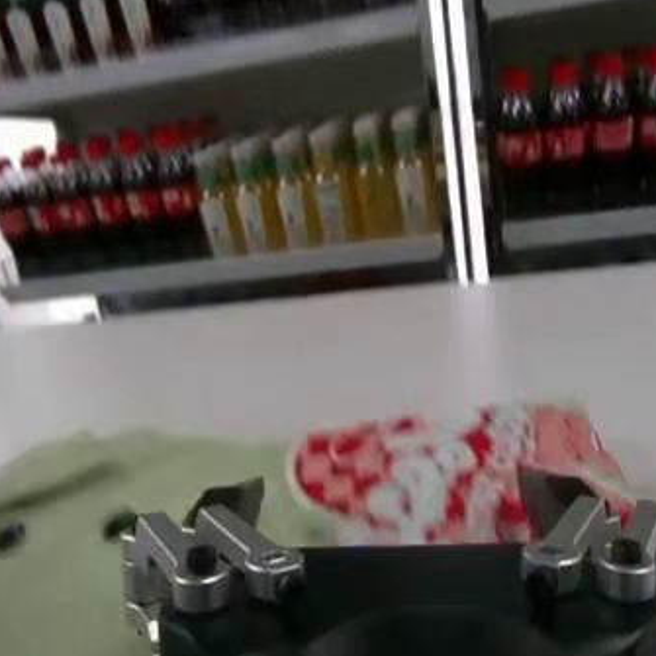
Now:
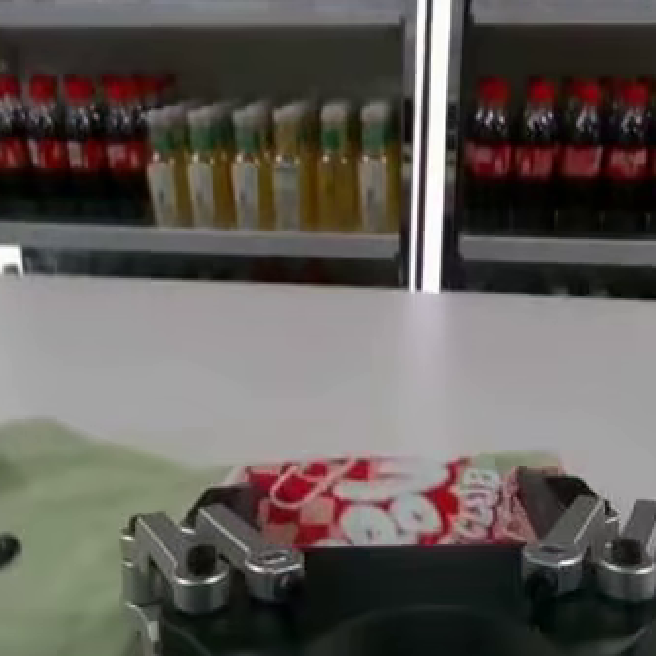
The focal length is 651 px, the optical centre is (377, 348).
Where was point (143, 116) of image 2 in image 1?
[191, 159]
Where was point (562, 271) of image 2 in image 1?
[611, 244]
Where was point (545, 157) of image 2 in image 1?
[576, 136]
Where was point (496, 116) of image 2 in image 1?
[522, 104]
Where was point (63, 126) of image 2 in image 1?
[121, 180]
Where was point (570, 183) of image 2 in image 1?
[605, 157]
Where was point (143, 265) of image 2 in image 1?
[209, 297]
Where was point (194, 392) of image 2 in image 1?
[263, 396]
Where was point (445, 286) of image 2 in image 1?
[493, 275]
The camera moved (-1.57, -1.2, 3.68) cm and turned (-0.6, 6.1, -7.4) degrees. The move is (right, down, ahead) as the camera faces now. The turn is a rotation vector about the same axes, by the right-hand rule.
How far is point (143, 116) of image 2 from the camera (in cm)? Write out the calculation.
In image 1: (191, 159)
Lens distortion: small
With the camera's turn undone = (191, 159) rotated by (0.6, -6.1, 7.4) degrees = (141, 117)
Shift in x = 141 - 143 = -2 px, too small to triangulate
Estimated depth: about 110.3 cm
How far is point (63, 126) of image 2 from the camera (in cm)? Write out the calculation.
In image 1: (121, 180)
Lens distortion: small
With the camera's turn undone = (121, 180) rotated by (0.6, -6.1, 7.4) degrees = (62, 127)
Shift in x = 62 - 63 = -1 px, too small to triangulate
Estimated depth: about 109.1 cm
